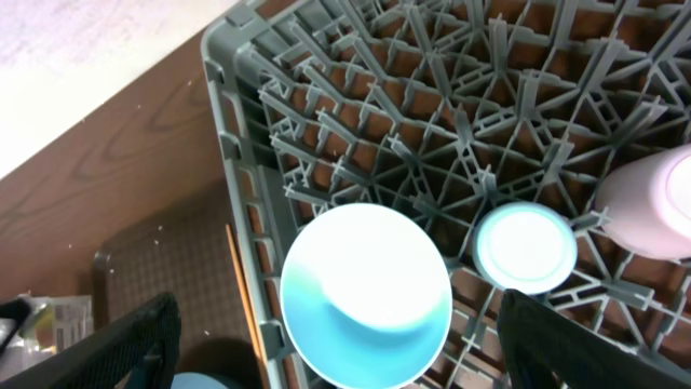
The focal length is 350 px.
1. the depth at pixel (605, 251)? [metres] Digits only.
0.283
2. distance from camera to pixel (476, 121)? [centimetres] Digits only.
33.0
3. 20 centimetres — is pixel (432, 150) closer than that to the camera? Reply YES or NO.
NO
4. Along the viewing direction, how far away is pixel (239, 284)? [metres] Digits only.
0.427
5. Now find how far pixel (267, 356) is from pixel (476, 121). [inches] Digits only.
11.1
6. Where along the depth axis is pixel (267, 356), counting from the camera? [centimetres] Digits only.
29.2
